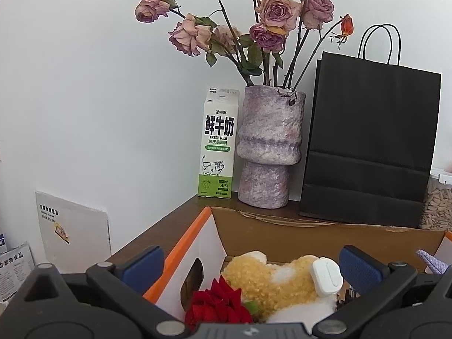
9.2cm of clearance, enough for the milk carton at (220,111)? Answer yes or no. yes
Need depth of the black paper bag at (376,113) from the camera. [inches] 18.9
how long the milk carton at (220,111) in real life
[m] 0.232
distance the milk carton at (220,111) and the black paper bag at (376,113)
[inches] 12.2
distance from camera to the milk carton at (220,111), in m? 0.551
